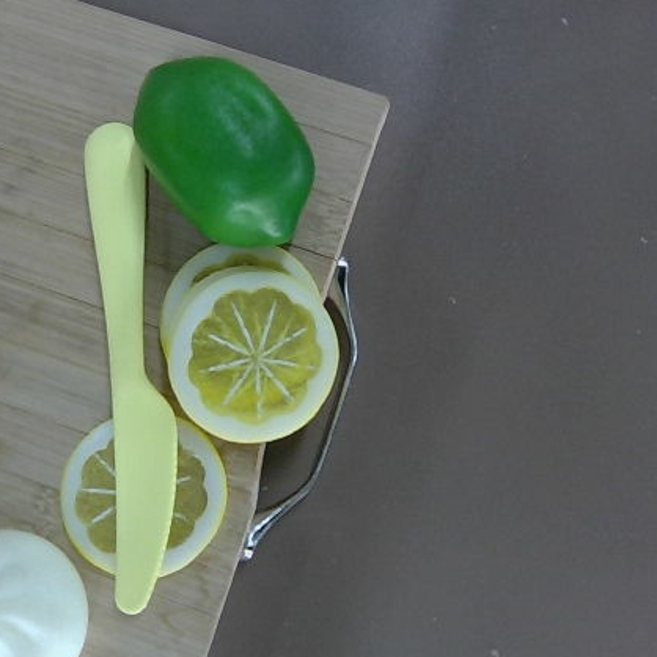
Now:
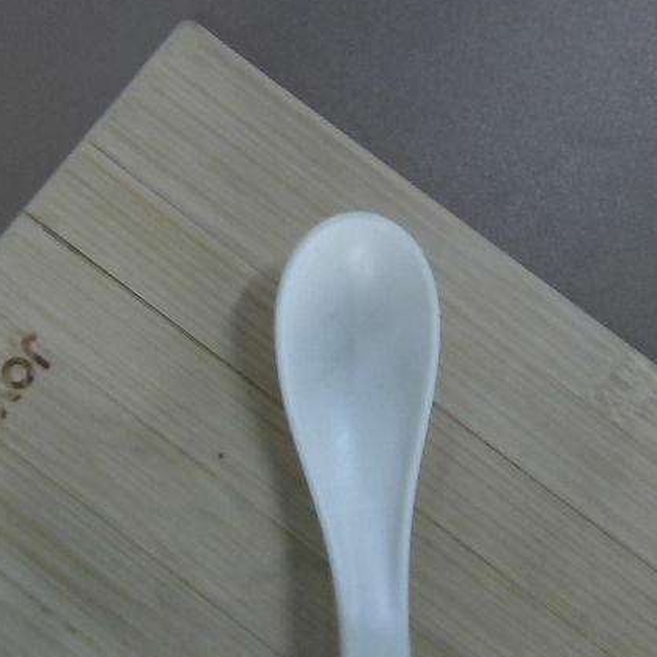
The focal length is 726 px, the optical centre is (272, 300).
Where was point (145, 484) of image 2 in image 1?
out of view
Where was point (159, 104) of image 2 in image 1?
out of view
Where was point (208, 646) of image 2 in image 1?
out of view
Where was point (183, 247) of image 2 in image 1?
out of view
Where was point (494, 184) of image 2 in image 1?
out of view
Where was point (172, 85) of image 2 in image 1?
out of view
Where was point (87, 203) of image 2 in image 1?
out of view
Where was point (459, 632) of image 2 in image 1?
out of view
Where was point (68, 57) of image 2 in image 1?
out of view
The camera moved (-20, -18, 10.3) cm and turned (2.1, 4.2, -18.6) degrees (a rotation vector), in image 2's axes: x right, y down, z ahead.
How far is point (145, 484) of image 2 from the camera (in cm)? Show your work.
Same point in image 1: out of view, so can't triangulate
Depth by eye ≈ 16.9 cm
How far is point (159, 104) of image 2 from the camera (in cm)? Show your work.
Same point in image 1: out of view, so can't triangulate
Depth by eye ≈ 18.1 cm
